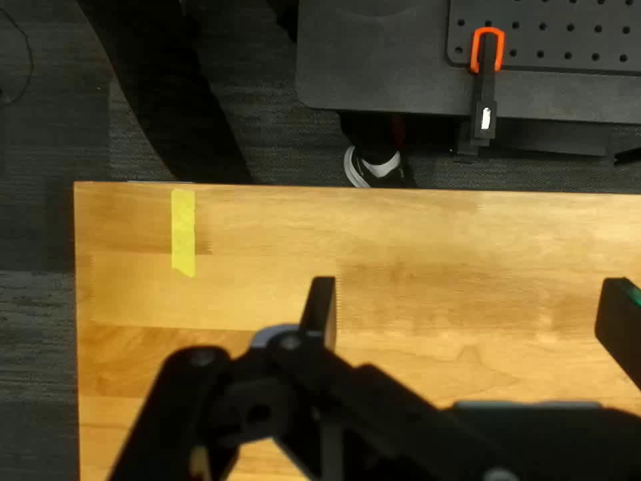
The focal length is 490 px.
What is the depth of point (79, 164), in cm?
132.8
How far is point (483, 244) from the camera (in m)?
0.495
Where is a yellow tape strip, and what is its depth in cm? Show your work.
Position in the image: (183, 232)
Opposite edges: (183, 189), (183, 274)
Apparent size = 274 - 189 = 85 px
Actual size ≈ 8.9 cm
Distance from the camera = focal length * actual size / apparent size = 490 * 8.9 / 85 = 51.3 cm
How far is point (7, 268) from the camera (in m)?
1.365
